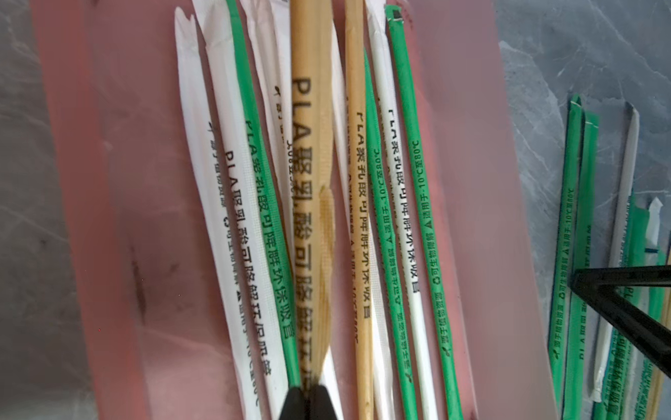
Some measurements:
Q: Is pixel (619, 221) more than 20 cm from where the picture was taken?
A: yes
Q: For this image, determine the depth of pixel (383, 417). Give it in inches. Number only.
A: 6.6
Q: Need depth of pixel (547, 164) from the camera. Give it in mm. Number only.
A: 258
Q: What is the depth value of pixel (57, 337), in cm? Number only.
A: 11.4
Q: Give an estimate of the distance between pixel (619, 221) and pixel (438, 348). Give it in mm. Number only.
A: 216
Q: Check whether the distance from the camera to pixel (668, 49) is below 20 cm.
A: no
